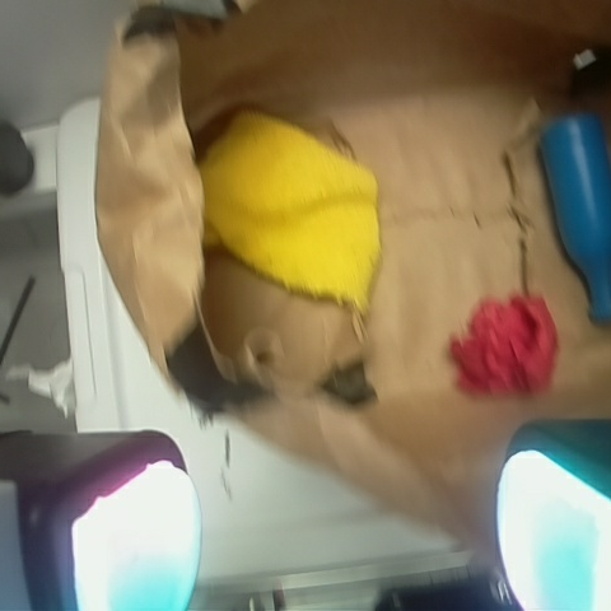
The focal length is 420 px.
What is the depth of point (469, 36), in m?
0.208
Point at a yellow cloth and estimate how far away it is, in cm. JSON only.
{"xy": [292, 206], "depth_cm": 22.0}
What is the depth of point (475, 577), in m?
0.216
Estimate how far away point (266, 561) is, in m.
0.224
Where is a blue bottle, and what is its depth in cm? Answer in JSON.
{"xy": [574, 145], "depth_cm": 21.0}
